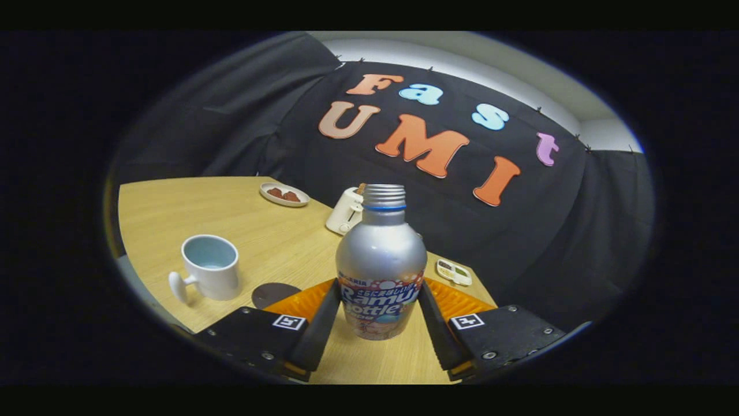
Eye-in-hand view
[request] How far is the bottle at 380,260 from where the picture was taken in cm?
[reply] 10.6
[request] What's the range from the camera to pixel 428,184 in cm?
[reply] 79.9
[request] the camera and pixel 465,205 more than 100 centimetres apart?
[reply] no
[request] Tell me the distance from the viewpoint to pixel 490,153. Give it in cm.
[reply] 69.7
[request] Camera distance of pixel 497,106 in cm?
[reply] 64.2
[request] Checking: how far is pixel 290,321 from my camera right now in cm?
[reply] 6.9
